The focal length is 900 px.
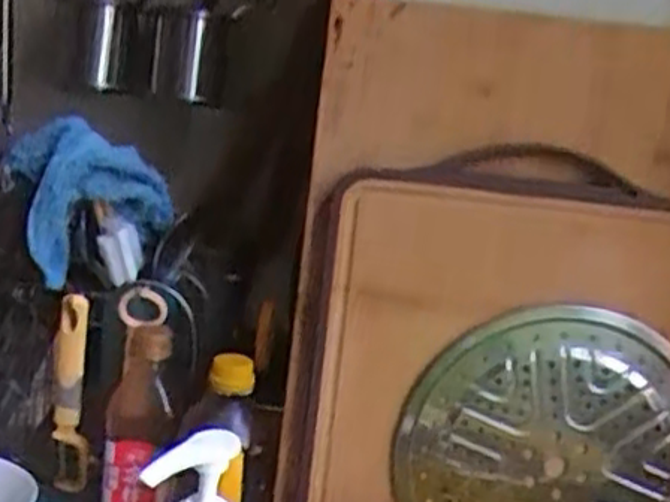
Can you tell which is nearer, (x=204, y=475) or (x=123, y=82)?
(x=204, y=475)

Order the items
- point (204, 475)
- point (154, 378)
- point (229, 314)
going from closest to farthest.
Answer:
point (204, 475) < point (154, 378) < point (229, 314)

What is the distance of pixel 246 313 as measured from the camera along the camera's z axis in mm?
871

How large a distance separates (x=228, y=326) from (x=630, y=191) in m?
0.405

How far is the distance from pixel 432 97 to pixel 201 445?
0.370 metres

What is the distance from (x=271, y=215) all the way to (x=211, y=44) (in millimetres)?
184

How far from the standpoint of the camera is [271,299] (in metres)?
0.836

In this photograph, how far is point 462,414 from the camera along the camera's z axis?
2.316ft

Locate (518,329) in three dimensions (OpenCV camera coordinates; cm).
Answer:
(14.1, 6.0, 69.6)

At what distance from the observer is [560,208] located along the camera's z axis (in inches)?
26.70

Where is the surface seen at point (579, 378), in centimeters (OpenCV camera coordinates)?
(18.8, 9.9, 69.8)

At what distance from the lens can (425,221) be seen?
69.3 centimetres

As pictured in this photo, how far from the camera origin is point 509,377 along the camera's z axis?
0.699 m

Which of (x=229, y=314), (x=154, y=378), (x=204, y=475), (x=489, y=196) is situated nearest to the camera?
(x=204, y=475)

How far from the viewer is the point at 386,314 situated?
0.686m

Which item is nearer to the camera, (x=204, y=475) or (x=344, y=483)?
(x=204, y=475)

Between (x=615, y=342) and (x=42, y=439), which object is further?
(x=42, y=439)

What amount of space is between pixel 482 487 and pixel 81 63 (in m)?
0.560

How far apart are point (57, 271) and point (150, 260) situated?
3.31 inches

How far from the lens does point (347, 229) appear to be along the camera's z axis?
67.0 centimetres

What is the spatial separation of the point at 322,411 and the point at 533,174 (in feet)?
0.802

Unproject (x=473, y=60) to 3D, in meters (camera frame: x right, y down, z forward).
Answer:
(0.101, -0.139, 0.659)

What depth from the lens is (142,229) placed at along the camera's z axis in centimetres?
80.3
